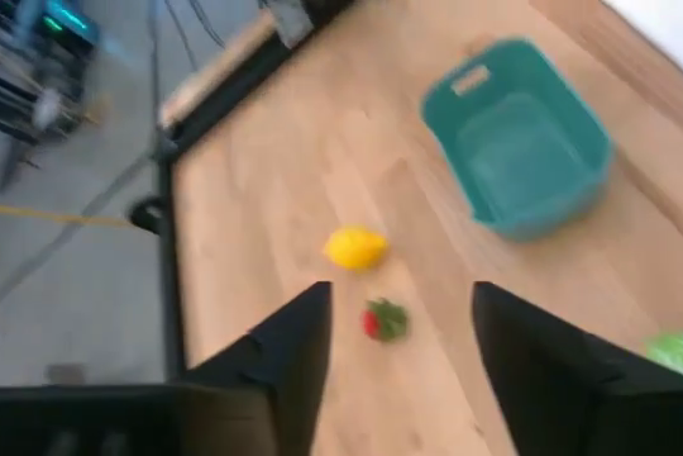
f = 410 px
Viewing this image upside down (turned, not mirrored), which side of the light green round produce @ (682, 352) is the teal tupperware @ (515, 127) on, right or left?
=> right
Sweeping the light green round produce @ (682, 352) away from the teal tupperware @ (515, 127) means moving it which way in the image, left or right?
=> right
